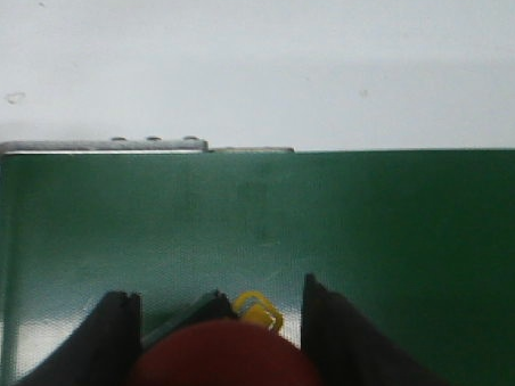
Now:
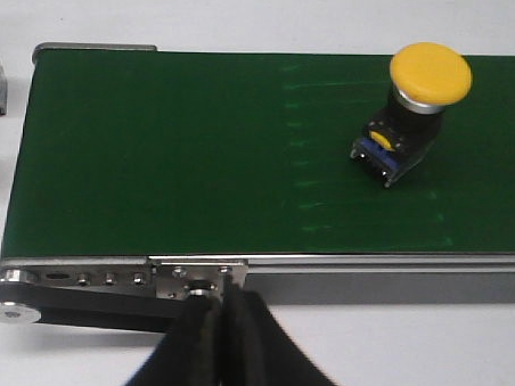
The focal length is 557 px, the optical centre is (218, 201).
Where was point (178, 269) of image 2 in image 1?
out of view
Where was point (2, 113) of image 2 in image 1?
out of view
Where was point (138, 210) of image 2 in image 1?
out of view
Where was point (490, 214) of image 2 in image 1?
out of view
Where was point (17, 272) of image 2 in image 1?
out of view
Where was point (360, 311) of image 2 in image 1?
out of view
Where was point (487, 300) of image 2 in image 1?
out of view
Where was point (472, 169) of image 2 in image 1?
out of view
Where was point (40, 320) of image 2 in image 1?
out of view
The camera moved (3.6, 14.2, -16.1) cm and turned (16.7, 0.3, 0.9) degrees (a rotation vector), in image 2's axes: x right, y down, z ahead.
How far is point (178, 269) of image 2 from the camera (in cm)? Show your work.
Match in image 1: out of view, so can't triangulate
Depth ≈ 29.6 cm
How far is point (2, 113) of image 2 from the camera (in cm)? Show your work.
Match in image 1: out of view, so can't triangulate
Depth ≈ 42.2 cm
